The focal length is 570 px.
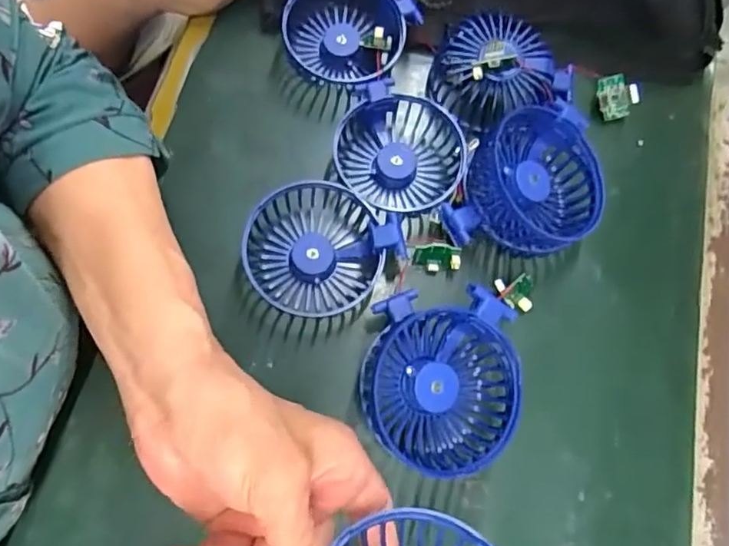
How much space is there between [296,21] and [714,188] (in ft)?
1.095

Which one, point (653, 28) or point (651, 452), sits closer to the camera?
point (651, 452)

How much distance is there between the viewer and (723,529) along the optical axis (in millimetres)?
367

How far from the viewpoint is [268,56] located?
42.9 cm

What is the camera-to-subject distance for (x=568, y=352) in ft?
1.281

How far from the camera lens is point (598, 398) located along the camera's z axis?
383 mm

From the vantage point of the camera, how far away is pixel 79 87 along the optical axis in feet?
0.967

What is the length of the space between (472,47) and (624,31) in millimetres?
124

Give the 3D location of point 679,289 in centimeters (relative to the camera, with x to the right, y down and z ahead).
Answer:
(21.3, 0.9, 40.4)

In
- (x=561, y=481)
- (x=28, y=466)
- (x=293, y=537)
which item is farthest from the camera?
(x=561, y=481)

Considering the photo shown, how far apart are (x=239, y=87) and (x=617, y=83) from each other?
28.4cm

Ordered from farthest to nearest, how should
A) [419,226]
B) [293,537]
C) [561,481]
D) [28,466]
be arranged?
[419,226] > [561,481] > [28,466] > [293,537]

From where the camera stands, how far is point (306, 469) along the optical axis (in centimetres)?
23.1

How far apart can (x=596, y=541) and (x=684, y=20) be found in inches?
14.24

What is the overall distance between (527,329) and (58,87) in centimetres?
32.0

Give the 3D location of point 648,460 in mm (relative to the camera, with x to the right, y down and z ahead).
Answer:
(174, 114, 373)

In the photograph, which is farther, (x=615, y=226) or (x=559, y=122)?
(x=615, y=226)

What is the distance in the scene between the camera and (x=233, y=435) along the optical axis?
0.736 ft

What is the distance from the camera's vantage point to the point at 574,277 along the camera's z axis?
401 mm

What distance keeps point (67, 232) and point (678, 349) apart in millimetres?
381

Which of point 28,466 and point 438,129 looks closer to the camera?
point 28,466

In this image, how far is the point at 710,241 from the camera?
41.8 cm

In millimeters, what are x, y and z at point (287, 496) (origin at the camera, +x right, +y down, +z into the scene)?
(-30, 84, 222)
